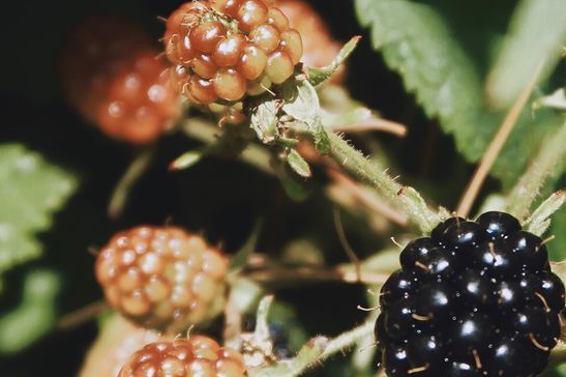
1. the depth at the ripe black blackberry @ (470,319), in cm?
18.0
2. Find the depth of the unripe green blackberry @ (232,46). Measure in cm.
18.9
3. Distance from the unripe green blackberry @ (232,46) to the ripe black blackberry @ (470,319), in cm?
3.6
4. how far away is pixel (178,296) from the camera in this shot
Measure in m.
0.212
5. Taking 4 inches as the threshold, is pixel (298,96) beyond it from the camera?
yes
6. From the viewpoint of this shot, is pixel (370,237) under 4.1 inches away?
no
